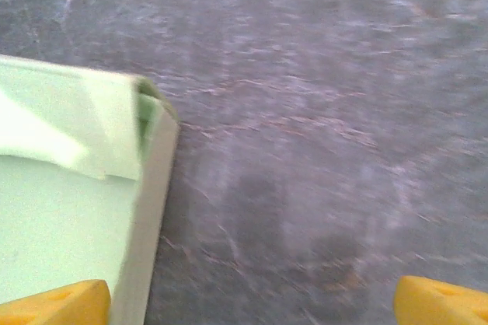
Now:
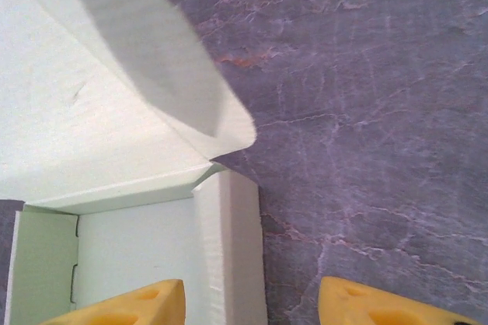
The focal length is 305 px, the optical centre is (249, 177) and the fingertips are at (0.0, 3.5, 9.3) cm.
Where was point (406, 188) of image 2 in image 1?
[146, 54]
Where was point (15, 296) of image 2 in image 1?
out of view
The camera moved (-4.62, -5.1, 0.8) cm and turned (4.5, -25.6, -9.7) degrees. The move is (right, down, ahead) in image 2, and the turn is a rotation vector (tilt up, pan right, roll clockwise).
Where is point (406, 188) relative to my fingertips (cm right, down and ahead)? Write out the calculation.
Same point in image 1: (146, 54)
Lens distortion: small
Corrected for the turn = (146, 54) rotated by (-4.5, 25.6, 9.7) degrees = (305, 81)
Disparity in y = 81 − 188 = -107 px
Pixels from centre = 81 − 177 = -96 px
Depth = (focal length × move down − pixels from centre × move ahead) ÷ disparity = (305 × (-5.1) − (-96) × 0.8) ÷ (-107) = (-1555.5 − (-76.8)) ÷ (-107) = -1478.7 ÷ (-107) = 13.8 cm
Right of the camera = (x − centre x) × depth ÷ focal length = (406 − 249) × 13.8 ÷ 305 = 7.1 cm
Down from the camera = (y − centre y) × depth ÷ focal length = (188 − 177) × 13.8 ÷ 305 = 0.5 cm
From the fingertips = (right, down, depth) − fingertips = (7.1, 0.5, 13.8) − (0.0, 3.5, 9.3) = (7.1, -3.0, 4.5) cm
If I closed now, would that point be between the fingertips? no
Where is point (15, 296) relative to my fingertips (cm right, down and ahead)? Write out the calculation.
Same point in image 1: out of view, so can't triangulate
Estimated depth ≈ 18.0 cm
Right of the camera ≈ -14.0 cm
Down from the camera ≈ 7.1 cm
From the fingertips = (right, down, depth) − fingertips = (-14.0, 7.1, 18.0) − (0.0, 3.5, 9.3) = (-14.0, 3.6, 8.7) cm
If I closed now, would that point be between the fingertips? no
